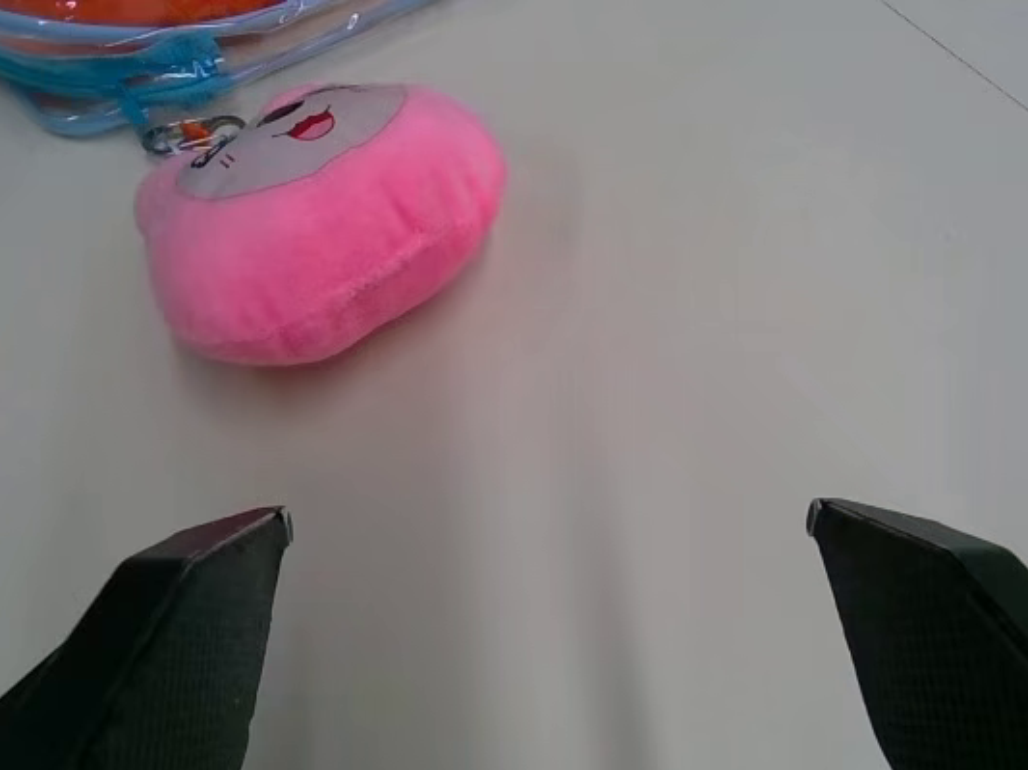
Any idea how wide the pink plush toy is? Report lengths in inches.
around 2.6 inches
distance camera the pink plush toy
Report lengths in inches.
around 7.2 inches
Before I go further, how long is the pink plush toy? Report lengths in inches.
around 3.8 inches
